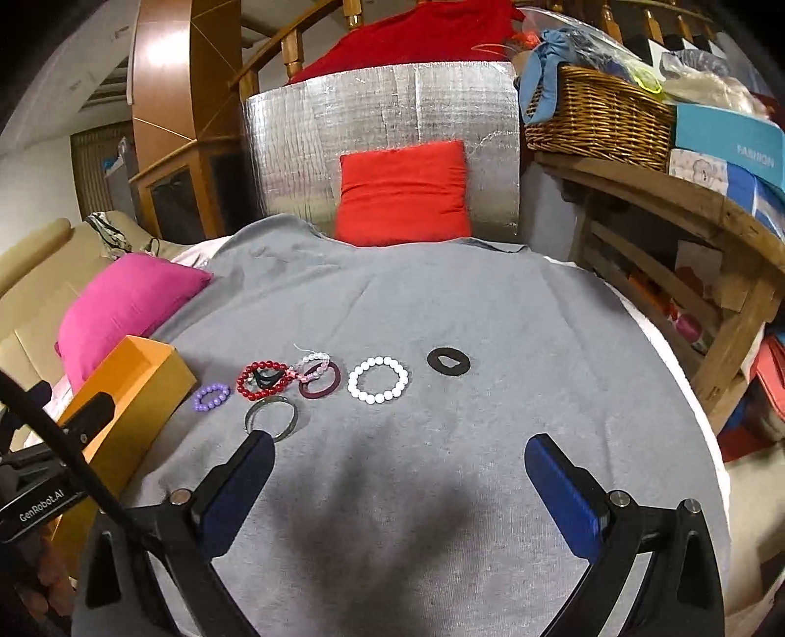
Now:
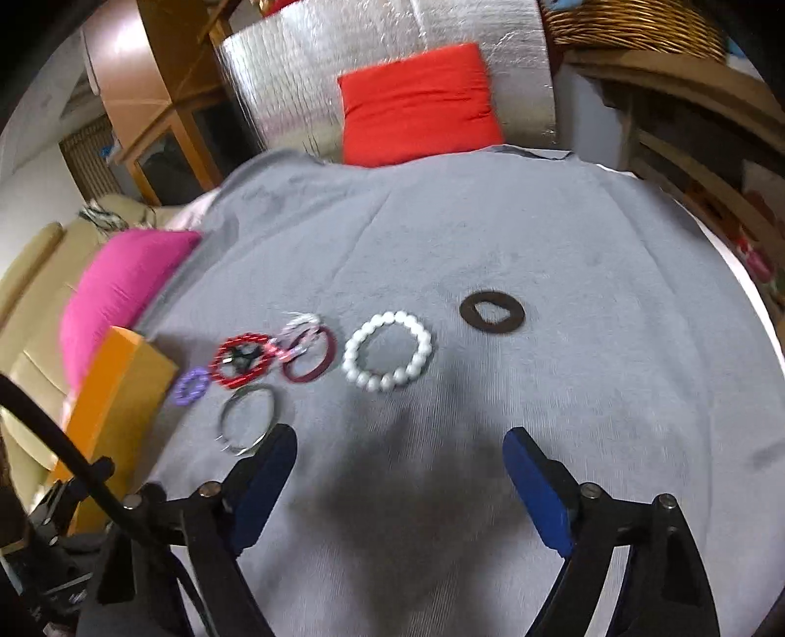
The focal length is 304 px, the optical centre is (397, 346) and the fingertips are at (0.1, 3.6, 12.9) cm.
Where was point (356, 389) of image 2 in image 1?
[357, 402]
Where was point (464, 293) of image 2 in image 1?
[431, 349]
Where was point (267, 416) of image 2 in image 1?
[287, 418]
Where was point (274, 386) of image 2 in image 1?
[292, 399]
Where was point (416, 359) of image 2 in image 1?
[398, 386]
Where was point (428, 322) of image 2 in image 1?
[406, 364]
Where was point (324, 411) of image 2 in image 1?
[331, 416]
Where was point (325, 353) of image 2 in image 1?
[333, 379]
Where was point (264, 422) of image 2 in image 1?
[284, 422]
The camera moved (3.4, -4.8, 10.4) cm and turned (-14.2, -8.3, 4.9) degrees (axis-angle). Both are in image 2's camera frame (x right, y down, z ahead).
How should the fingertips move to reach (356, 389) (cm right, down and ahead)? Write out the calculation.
Same point in image 1: (357, 402)
Lens distortion: small
Corrected for the turn = (357, 402) rotated by (14.2, 8.3, -4.9) degrees = (403, 327)
Parallax in y = 327 − 389 = -62 px
Pixels from centre = 327 − 346 = -19 px
Depth = (focal length × move down − pixels from centre × move ahead) ÷ parallax = (304 × (-4.8) − (-19) × 10.4) ÷ (-62) = (-1459.2 − (-197.6)) ÷ (-62) = -1261.6 ÷ (-62) = 20.3 cm
Right of the camera = (x − centre x) × depth ÷ focal length = (356 − 397) × 20.3 ÷ 304 = -2.7 cm
Down from the camera = (y − centre y) × depth ÷ focal length = (389 − 346) × 20.3 ÷ 304 = 2.9 cm
From the fingertips = (right, down, depth) − fingertips = (-2.7, 2.9, 20.3) − (0.1, 3.6, 12.9) = (-2.8, -0.7, 7.4) cm
Would the fingertips close on that exact spot? no
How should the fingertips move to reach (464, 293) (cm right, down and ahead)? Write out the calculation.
Same point in image 1: (431, 349)
Lens distortion: small
Corrected for the turn = (431, 349) rotated by (14.2, 8.3, -4.9) degrees = (475, 266)
Parallax in y = 266 − 293 = -27 px
Pixels from centre = 266 − 346 = -80 px
Depth = (focal length × move down − pixels from centre × move ahead) ÷ parallax = (304 × (-4.8) − (-80) × 10.4) ÷ (-27) = (-1459.2 − (-832)) ÷ (-27) = -627.2 ÷ (-27) = 23.2 cm
Right of the camera ≈ 5.3 cm
Down from the camera ≈ -4.2 cm
From the fingertips = (right, down, depth) − fingertips = (5.3, -4.2, 23.2) − (0.1, 3.6, 12.9) = (5.2, -7.8, 10.3) cm
Would the fingertips close on that exact spot? no
